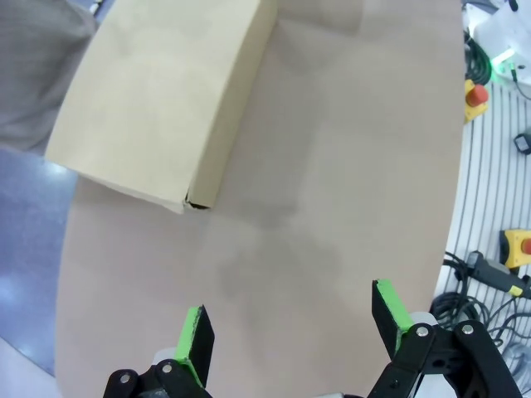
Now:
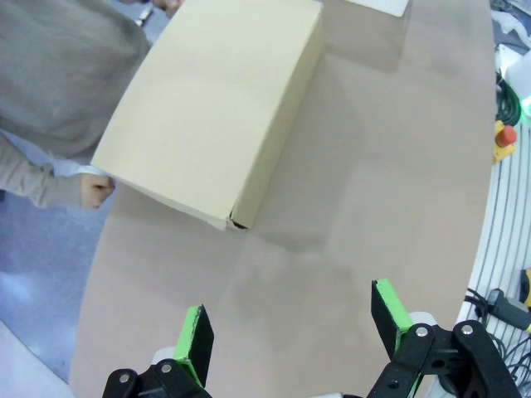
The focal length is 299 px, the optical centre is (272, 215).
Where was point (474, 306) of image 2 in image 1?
[453, 269]
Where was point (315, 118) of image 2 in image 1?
[273, 87]
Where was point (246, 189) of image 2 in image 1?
[202, 168]
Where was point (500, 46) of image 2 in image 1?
[467, 5]
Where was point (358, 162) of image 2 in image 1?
[322, 129]
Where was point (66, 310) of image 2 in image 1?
[49, 307]
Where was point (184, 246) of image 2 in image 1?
[148, 232]
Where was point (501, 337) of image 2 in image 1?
[483, 300]
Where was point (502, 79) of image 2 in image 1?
[470, 38]
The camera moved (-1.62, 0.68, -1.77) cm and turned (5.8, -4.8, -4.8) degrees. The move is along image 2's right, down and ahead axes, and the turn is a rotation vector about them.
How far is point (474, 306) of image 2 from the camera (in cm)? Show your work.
In image 1: (453, 269)
Lens distortion: too large to triangulate
Estimated depth ≈ 49.0 cm
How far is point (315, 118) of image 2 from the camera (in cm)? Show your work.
In image 1: (273, 87)
Lens distortion: too large to triangulate
Estimated depth ≈ 45.4 cm
